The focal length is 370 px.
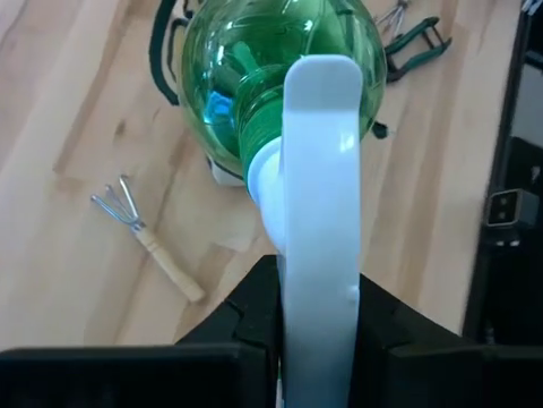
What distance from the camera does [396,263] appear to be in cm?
43.2

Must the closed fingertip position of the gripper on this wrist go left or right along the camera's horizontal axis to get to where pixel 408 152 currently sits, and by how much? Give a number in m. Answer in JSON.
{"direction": "right", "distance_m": 0.163}

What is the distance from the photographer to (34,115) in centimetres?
37.9

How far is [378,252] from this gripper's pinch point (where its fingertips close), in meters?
0.343

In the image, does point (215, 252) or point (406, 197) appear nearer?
point (215, 252)

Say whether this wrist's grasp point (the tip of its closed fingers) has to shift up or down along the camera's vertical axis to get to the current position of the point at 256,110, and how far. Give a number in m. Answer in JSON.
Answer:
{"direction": "up", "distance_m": 0.049}

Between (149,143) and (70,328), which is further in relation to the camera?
(149,143)

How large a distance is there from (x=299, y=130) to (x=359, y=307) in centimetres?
3.7

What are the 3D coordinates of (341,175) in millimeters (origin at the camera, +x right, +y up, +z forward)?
(13, 5, 68)

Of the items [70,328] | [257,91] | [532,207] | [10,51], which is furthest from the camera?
[532,207]

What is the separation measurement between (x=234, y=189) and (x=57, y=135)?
19.5cm

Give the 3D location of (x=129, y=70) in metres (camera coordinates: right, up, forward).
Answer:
(-0.159, 0.149, 0.407)

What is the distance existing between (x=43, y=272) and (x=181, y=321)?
0.144m

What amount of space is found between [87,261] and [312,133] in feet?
1.193

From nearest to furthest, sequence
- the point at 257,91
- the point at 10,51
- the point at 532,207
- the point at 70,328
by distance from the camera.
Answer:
the point at 257,91, the point at 70,328, the point at 10,51, the point at 532,207

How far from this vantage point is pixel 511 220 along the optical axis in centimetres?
41.7

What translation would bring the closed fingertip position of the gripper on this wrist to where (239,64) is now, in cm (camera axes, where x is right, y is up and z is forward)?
(-2.0, 6.8, 1.7)

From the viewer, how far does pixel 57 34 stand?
0.397m

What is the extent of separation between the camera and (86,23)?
0.406m

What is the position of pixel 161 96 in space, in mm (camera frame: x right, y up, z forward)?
(-124, 120, 410)

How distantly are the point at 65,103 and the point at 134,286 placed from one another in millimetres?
208

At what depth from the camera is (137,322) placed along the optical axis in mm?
367

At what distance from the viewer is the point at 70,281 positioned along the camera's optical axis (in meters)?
0.361

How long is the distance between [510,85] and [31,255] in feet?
2.055

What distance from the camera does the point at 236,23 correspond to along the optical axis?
128 millimetres

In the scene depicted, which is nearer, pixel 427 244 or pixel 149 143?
pixel 149 143

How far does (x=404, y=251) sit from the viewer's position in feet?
1.431
